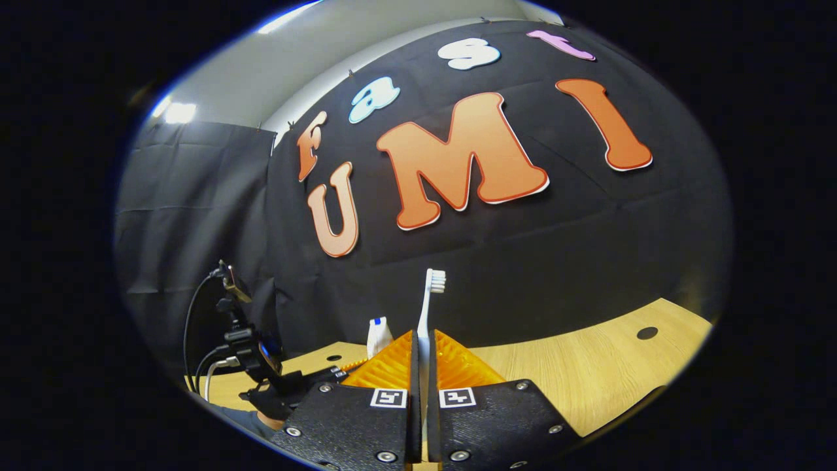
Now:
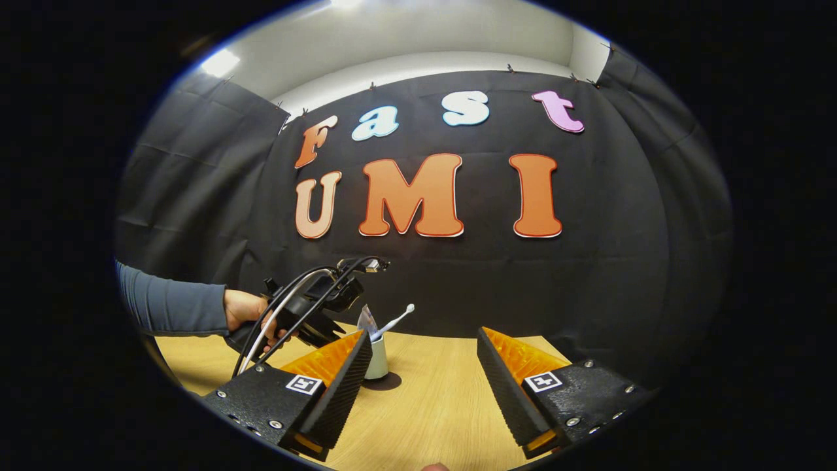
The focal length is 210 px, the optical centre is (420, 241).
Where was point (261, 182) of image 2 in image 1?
[268, 209]
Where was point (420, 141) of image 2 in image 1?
[436, 94]
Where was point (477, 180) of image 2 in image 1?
[533, 113]
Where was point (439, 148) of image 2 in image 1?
[464, 93]
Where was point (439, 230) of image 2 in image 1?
[515, 189]
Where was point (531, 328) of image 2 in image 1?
[654, 295]
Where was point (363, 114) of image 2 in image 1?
[354, 97]
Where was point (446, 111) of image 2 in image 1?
[449, 60]
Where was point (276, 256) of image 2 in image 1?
[309, 287]
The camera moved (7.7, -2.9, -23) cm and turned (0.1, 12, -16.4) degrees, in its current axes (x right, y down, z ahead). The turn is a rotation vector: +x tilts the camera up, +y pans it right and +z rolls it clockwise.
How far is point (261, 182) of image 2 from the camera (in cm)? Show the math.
In image 1: (268, 209)
Lens distortion: too large to triangulate
Estimated depth ≈ 90.6 cm
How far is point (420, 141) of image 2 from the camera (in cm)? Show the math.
In image 1: (436, 94)
Lens distortion: too large to triangulate
Estimated depth ≈ 67.9 cm
